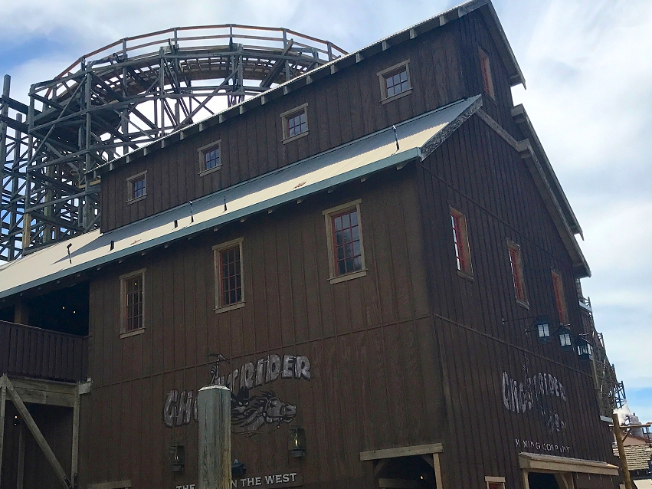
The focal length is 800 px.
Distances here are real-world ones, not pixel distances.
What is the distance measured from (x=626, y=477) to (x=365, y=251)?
35.6 ft

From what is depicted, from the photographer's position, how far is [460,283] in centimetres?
1443

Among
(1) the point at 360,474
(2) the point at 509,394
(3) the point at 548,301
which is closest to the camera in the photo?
(1) the point at 360,474

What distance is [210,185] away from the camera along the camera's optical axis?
1926 centimetres

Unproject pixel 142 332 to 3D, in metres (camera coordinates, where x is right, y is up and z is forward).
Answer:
(-3.85, -1.83, 16.56)

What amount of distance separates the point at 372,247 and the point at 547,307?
687cm

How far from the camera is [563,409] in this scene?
1787cm

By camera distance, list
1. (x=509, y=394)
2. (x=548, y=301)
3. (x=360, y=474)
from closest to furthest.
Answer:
(x=360, y=474)
(x=509, y=394)
(x=548, y=301)

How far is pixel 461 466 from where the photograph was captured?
12570 mm

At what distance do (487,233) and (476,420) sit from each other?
4415 mm

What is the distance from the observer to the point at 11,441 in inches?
741

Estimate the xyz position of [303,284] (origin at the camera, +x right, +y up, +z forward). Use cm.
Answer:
(-42, -73, 1452)

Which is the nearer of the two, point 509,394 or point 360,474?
point 360,474

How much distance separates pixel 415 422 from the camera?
1260 centimetres

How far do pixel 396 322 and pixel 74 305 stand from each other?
1043 centimetres

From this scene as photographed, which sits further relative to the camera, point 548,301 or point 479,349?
point 548,301

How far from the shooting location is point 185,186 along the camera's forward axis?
1968cm

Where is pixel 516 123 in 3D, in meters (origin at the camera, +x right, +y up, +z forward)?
(4.50, 2.85, 19.53)

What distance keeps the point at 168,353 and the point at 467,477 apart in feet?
21.3

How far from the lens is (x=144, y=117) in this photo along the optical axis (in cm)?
3260

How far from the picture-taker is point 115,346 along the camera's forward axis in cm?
1703

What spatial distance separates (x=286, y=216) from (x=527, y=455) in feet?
20.2

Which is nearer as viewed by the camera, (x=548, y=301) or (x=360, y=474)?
(x=360, y=474)
